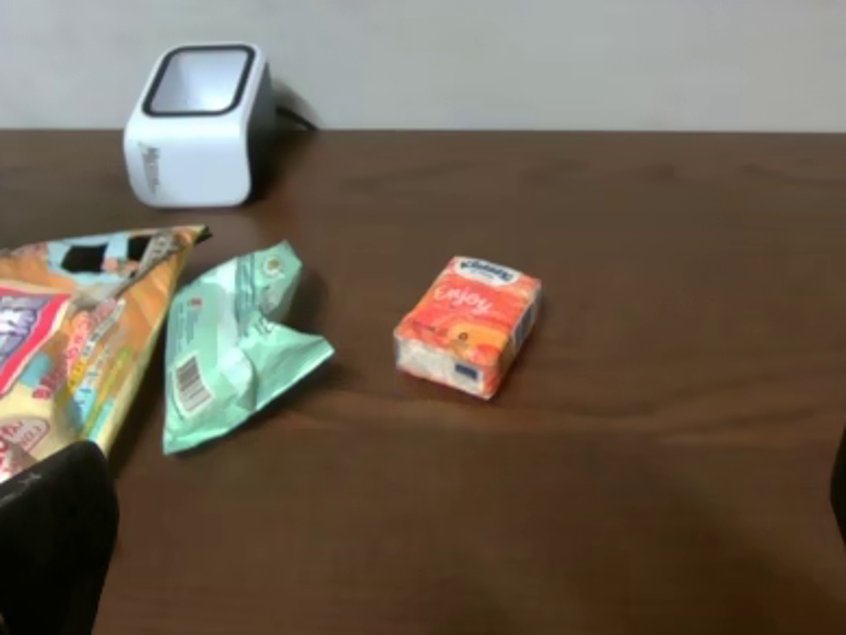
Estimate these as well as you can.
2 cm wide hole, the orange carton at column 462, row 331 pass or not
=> no
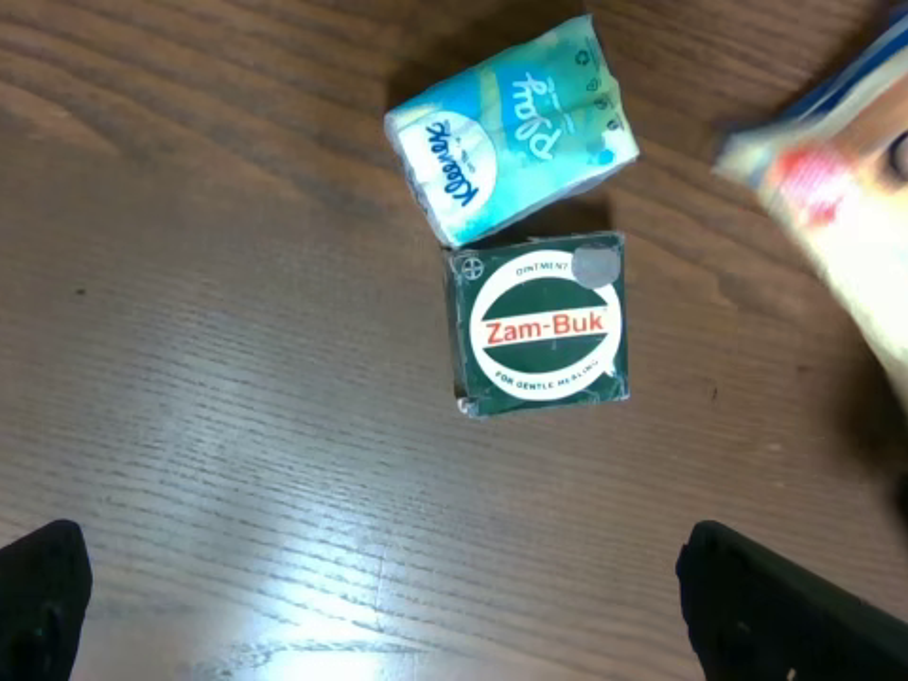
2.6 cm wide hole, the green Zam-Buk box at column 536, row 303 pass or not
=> no
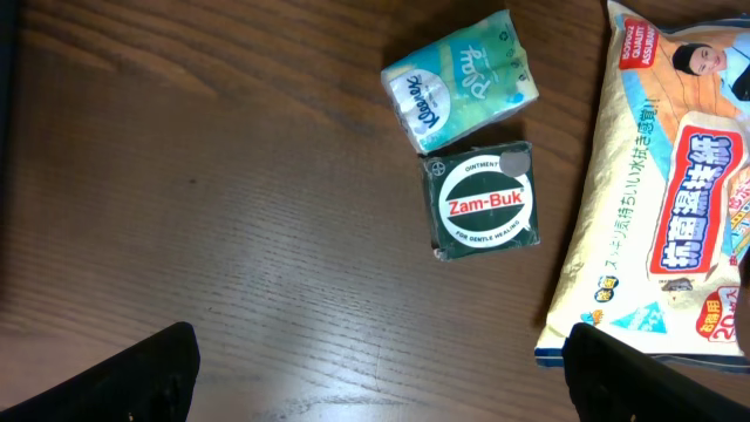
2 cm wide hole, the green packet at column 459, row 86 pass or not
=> no
